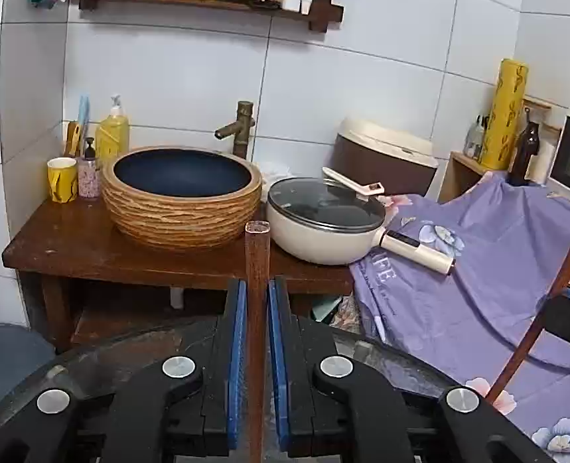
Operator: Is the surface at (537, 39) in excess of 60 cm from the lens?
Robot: yes
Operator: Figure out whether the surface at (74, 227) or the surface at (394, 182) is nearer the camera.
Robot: the surface at (74, 227)
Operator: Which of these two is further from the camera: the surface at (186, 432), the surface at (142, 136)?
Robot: the surface at (142, 136)
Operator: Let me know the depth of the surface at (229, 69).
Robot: about 109.0 cm
